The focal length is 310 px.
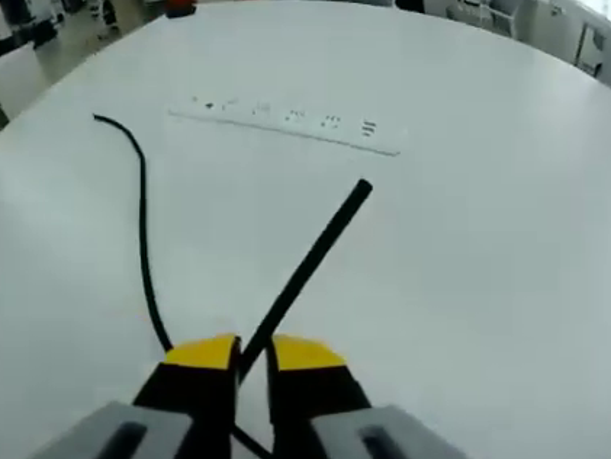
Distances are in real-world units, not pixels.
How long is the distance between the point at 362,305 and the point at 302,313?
0.136 ft

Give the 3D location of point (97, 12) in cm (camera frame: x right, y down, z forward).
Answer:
(-299.8, -324.7, 291.6)

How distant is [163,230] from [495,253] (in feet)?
0.944

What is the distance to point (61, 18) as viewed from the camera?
2.796 meters

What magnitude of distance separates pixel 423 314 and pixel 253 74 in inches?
15.11

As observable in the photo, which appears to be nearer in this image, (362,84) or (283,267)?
(283,267)

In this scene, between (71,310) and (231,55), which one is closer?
(71,310)

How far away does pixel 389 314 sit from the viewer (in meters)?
0.203

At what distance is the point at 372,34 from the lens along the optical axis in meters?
0.501

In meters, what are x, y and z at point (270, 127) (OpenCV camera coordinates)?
(-0.037, -0.113, 0.324)

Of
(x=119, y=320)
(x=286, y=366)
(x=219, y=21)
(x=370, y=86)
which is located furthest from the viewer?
(x=219, y=21)

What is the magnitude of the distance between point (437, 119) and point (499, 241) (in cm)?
17.3

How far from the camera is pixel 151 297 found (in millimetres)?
204

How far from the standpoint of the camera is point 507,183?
27.0 cm

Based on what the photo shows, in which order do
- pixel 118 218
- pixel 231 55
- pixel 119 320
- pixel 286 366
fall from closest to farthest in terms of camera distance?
pixel 286 366, pixel 119 320, pixel 118 218, pixel 231 55

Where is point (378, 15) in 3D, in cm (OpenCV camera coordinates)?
(19.6, -49.9, 58.8)

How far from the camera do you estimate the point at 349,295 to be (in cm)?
21.1

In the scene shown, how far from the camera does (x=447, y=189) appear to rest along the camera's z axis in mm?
267

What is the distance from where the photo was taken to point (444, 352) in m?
0.184

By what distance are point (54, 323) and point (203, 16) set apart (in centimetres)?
80.2

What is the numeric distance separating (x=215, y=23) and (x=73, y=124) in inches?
16.82

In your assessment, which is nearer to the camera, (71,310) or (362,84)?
(71,310)

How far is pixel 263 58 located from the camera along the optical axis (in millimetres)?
436
